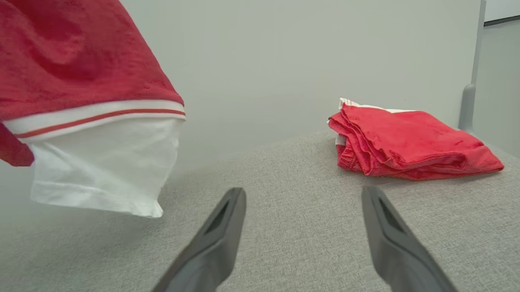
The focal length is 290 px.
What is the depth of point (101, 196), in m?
0.240
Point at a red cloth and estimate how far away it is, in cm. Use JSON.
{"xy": [404, 145], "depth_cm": 31.4}
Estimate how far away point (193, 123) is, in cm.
73.4
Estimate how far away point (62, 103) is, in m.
0.219
